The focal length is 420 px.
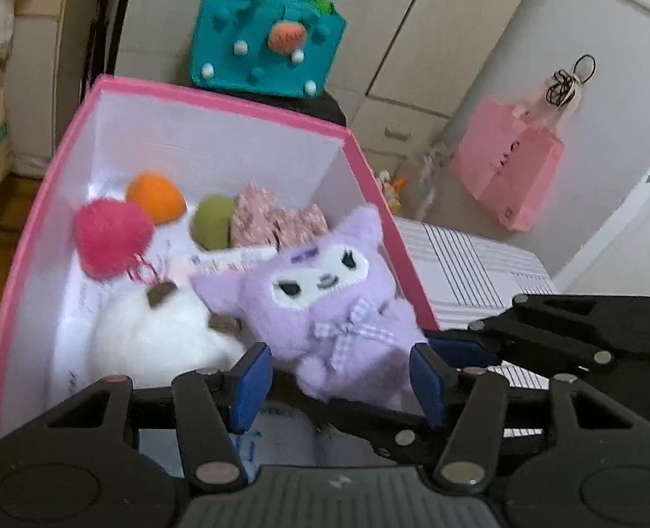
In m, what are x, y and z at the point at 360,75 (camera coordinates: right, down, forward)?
(0.097, -0.523, 1.075)

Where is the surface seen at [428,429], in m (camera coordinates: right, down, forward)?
(0.036, 0.059, 0.137)

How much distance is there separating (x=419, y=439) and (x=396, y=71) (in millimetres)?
1151

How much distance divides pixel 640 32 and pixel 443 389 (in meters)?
1.091

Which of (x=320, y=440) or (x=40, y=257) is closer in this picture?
(x=40, y=257)

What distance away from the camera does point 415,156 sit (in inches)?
53.13

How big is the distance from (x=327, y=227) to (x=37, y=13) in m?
1.010

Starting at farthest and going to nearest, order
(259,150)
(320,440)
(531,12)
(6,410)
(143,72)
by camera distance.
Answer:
(531,12), (143,72), (259,150), (320,440), (6,410)

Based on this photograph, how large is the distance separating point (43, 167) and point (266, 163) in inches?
43.41

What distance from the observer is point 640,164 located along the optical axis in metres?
0.711

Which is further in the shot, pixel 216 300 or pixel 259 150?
pixel 259 150

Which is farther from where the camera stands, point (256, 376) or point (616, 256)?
point (616, 256)

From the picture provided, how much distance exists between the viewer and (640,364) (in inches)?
4.76

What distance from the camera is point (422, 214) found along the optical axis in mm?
1354

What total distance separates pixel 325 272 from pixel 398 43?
105.0 cm

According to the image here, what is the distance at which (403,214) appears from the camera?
1385 millimetres

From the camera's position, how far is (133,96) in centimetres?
26.0

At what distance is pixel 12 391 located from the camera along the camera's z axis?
0.406ft

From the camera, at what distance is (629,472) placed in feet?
0.162

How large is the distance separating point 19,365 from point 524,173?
1.053m

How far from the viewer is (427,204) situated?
1.322 metres

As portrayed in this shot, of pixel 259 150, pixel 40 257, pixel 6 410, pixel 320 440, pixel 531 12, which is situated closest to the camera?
pixel 6 410

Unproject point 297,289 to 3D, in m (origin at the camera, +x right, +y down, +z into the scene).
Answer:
(-0.012, 0.012, 0.188)
